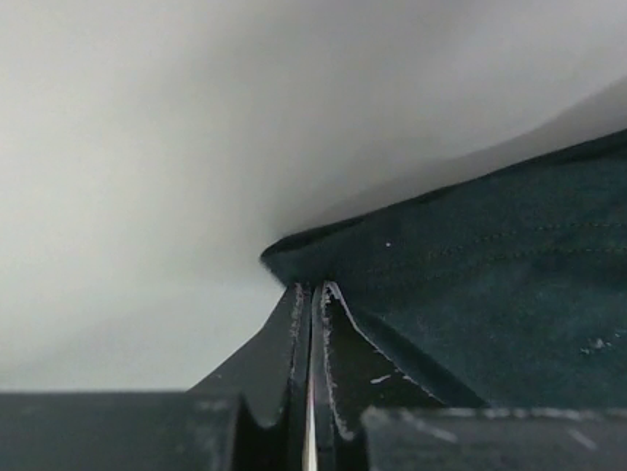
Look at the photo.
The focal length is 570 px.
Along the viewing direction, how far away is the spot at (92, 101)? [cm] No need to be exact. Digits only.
14

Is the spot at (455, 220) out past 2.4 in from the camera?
yes

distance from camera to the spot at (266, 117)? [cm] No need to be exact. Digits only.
14

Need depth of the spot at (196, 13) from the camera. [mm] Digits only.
127

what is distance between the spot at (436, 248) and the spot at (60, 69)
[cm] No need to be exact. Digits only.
10

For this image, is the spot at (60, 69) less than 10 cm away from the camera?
no

